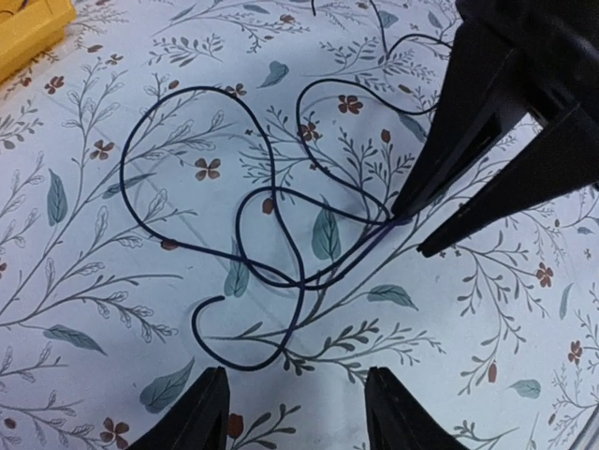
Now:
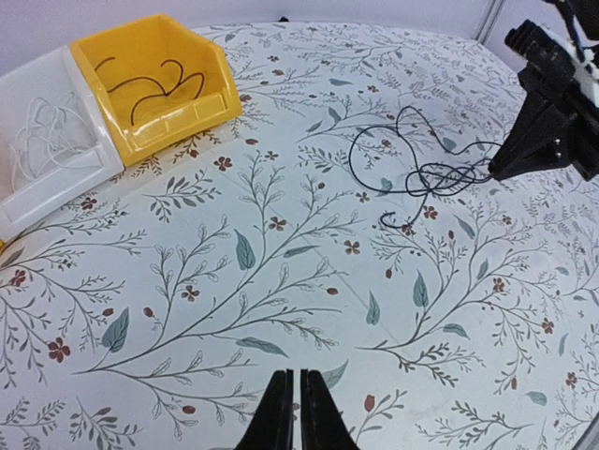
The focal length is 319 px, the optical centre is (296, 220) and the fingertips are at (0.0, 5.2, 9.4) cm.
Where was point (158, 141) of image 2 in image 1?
out of view
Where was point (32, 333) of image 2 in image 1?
out of view
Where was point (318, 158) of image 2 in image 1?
[178, 50]
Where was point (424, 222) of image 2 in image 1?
[338, 118]
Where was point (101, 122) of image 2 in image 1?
out of view
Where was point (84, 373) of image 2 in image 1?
out of view
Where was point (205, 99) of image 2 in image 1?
[27, 10]
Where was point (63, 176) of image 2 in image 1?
out of view
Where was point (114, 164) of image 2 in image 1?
out of view
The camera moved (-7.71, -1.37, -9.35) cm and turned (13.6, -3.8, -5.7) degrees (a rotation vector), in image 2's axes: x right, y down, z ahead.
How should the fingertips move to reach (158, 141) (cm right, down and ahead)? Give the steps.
Match in image 1: out of view, so can't triangulate
Estimated depth ≈ 24.2 cm
Right of the camera ≈ -11.4 cm
Down from the camera ≈ -6.6 cm
From the fingertips = (right, down, depth) − fingertips = (-11.4, -6.6, 24.2) − (0.0, 5.2, 9.4) = (-11.4, -11.8, 14.8) cm
Would closing now pinch that exact spot? no
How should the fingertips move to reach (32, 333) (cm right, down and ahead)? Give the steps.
Match in image 1: out of view, so can't triangulate
Estimated depth ≈ 16.9 cm
Right of the camera ≈ -19.5 cm
Down from the camera ≈ 8.3 cm
From the fingertips = (right, down, depth) − fingertips = (-19.5, 8.3, 16.9) − (0.0, 5.2, 9.4) = (-19.5, 3.1, 7.5) cm
Would closing now pinch that exact spot? no
